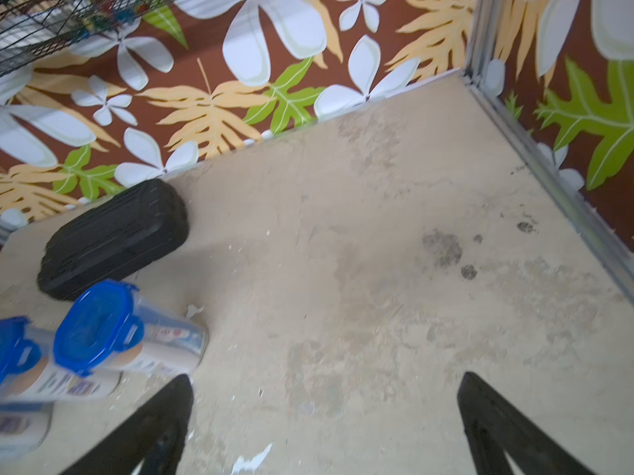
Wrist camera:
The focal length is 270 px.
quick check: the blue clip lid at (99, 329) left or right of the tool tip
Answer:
Left
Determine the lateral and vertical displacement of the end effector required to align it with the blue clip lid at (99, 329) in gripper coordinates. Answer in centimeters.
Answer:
Left: 22.7 cm / down: 11.0 cm
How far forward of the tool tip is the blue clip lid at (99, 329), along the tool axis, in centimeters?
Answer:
Around 13.7 cm
